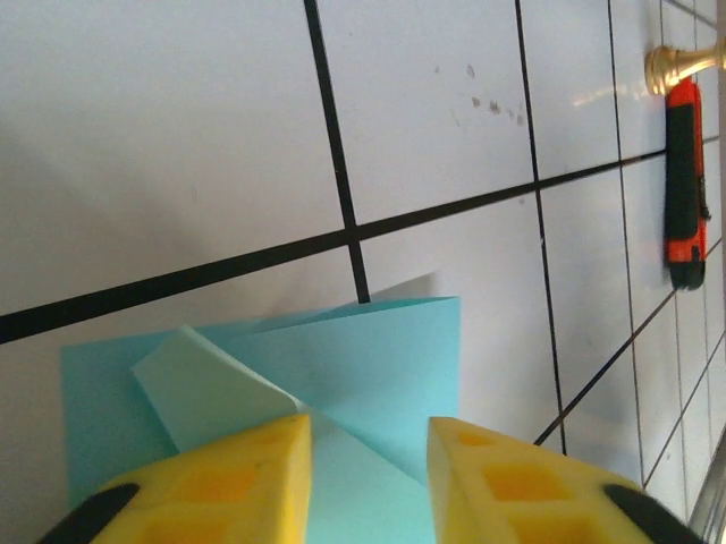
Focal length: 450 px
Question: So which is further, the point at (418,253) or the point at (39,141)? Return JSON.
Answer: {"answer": "point at (418,253)"}

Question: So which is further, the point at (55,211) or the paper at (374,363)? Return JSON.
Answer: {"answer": "paper at (374,363)"}

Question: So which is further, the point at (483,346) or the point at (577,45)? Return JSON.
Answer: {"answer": "point at (577,45)"}

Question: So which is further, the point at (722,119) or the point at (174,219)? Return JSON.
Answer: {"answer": "point at (722,119)"}

